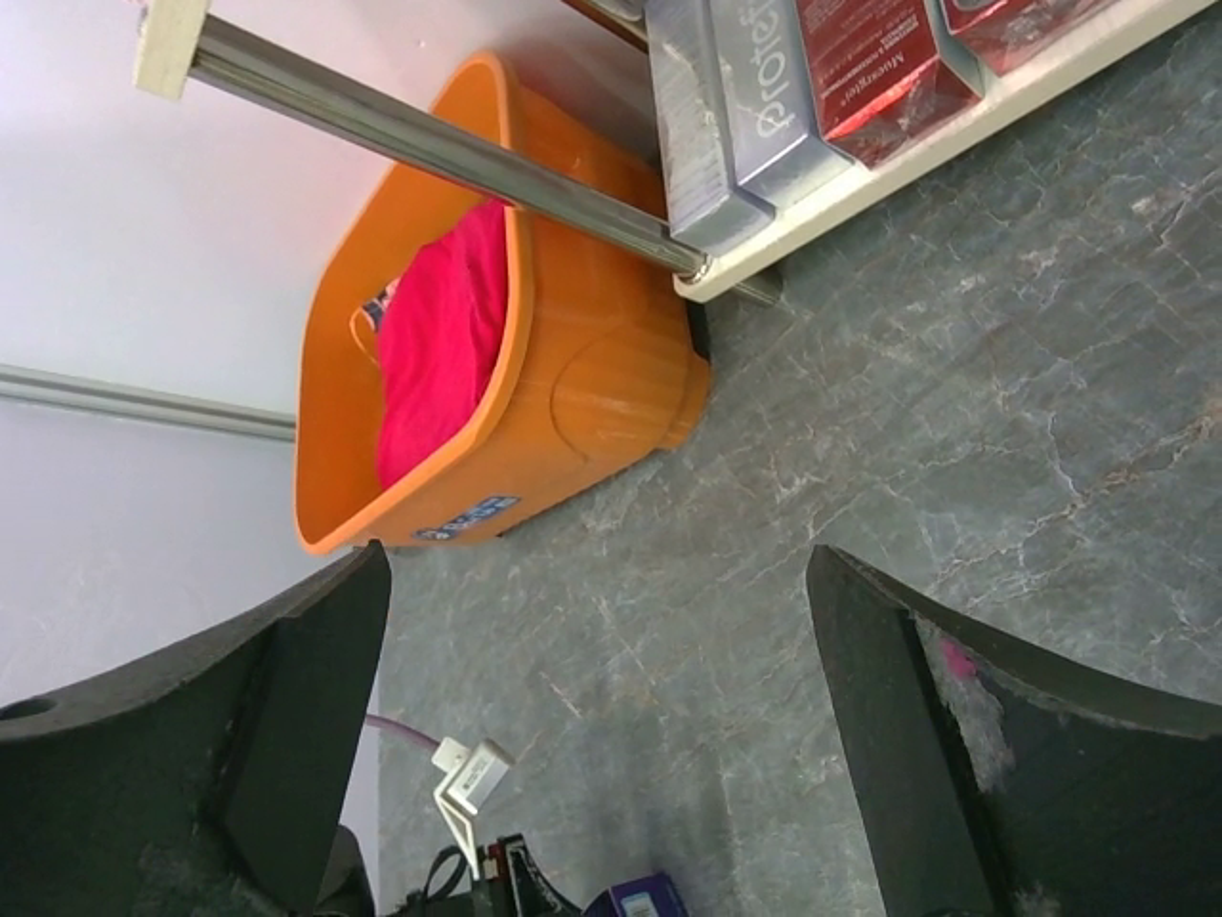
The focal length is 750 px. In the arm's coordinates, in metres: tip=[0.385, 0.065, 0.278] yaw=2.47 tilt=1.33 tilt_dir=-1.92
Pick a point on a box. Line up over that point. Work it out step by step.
Box: pixel (892, 75)
Where the gripper would land: (1103, 626)
Error right in the picture ≈ 0.001 m
Error up in the picture ≈ 0.216 m
Picture right, in the arm's axes = (cos(yaw), sin(yaw)) = (cos(2.47), sin(2.47)) = (-0.783, 0.622)
Picture up, in the arm's axes = (-sin(yaw), cos(yaw)) = (-0.622, -0.783)
Move = error right × picture right + error up × picture up = 0.001 × (-0.783, 0.622) + 0.216 × (-0.622, -0.783) = (-0.135, -0.169) m
New position = tip + move = (0.385, 0.065) + (-0.135, -0.169) = (0.250, -0.104) m
Length of the move = √((-0.135)² + (-0.169)²) = 0.216 m
Lined up to begin with (within 0.02 m)? 0.216 ≥ 0.02, so no
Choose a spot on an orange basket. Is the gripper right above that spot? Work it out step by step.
Orange basket: pixel (600, 381)
Where the gripper would land: (1103, 626)
Error right in the picture ≈ -0.203 m
Error up in the picture ≈ 0.151 m
Picture right, in the arm's axes = (cos(yaw), sin(yaw)) = (cos(2.47), sin(2.47)) = (-0.783, 0.622)
Picture up, in the arm's axes = (-sin(yaw), cos(yaw)) = (-0.622, -0.783)
Move = error right × picture right + error up × picture up = -0.203 × (-0.783, 0.622) + 0.151 × (-0.622, -0.783) = (0.065, -0.244) m
New position = tip + move = (0.385, 0.065) + (0.065, -0.244) = (0.450, -0.179) m
Length of the move = √(0.065² + (-0.244)²) = 0.253 m
Lined up (within 0.02 m)? 0.253 ≥ 0.02, so no
